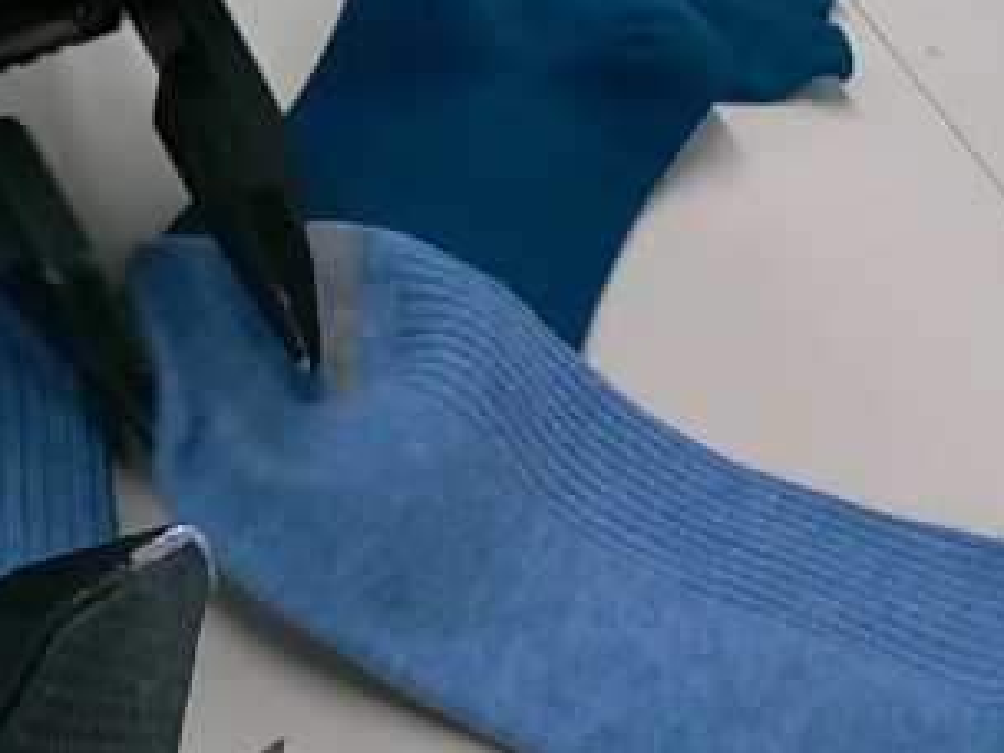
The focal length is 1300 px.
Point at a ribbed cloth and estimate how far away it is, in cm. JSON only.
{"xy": [866, 698], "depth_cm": 22.5}
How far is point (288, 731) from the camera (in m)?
0.19
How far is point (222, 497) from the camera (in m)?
0.20
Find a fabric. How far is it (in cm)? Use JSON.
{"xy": [500, 113], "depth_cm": 30.4}
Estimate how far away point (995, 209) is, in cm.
35.1
